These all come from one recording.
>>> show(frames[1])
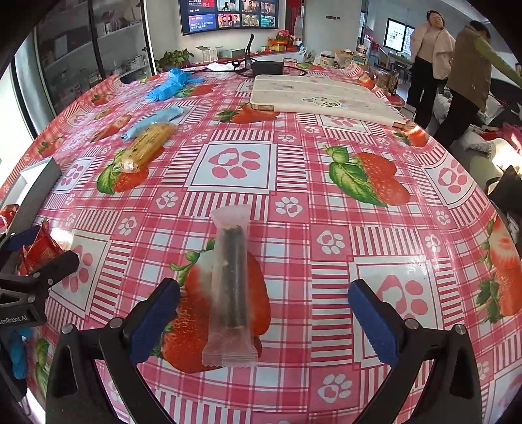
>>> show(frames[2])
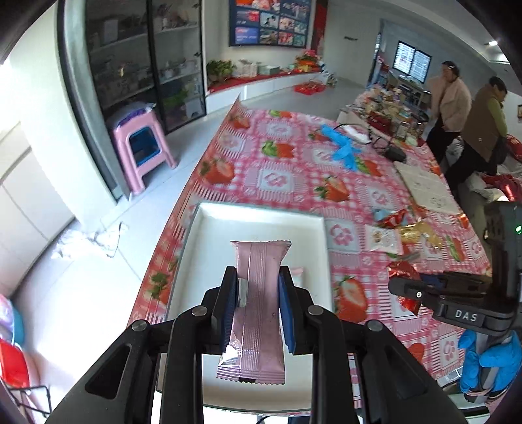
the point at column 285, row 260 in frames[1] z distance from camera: 12.4 centimetres
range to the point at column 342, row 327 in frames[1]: 9.9 centimetres
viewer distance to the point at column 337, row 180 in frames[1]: 16.4 centimetres
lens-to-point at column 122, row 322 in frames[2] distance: 69.3 centimetres
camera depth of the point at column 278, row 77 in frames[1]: 32.4 centimetres
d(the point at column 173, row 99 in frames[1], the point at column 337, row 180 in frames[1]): 33.8 centimetres
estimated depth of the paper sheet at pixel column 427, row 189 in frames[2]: 43.9 centimetres
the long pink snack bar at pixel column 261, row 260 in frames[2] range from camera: 11.4 centimetres
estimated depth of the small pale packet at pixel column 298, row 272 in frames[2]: 28.5 centimetres
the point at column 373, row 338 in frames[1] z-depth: 7.0 centimetres
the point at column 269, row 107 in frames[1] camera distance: 24.0 centimetres
